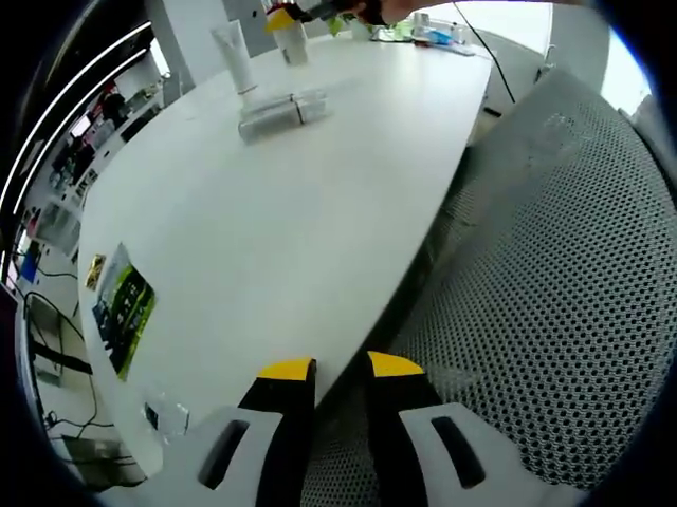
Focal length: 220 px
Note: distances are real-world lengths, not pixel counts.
* **distance from the point at x=243, y=168 to the point at x=314, y=164:** 86 millimeters
* **the point at x=226, y=365 depth estimate:** 126 millimeters
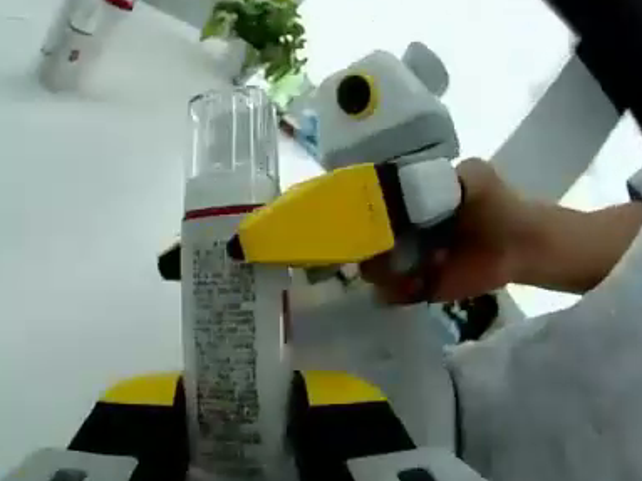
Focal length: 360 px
* **distance from the point at x=15, y=144 to the point at x=295, y=443:** 308 millimeters
* **the point at x=295, y=443 depth estimate:** 86 millimeters
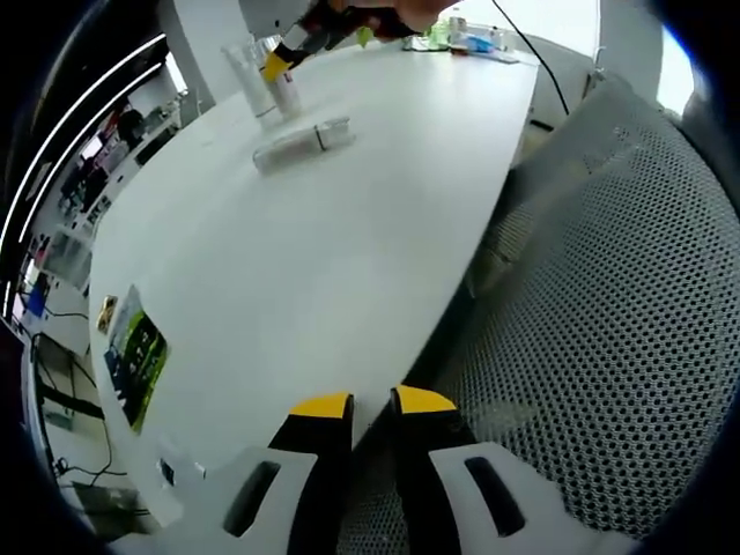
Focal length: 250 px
* **distance from the point at x=285, y=81 to the point at x=309, y=193:** 165 millimeters
* **the point at x=172, y=184 depth estimate:** 329 millimeters
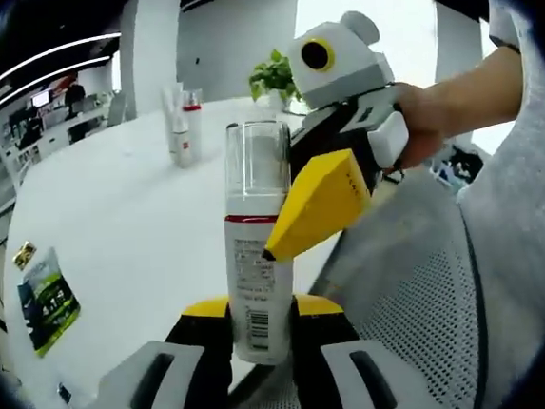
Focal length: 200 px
* **distance from the point at x=244, y=64 to the point at x=279, y=82:** 1931 millimeters
* **the point at x=267, y=89 depth estimate:** 1051 millimeters
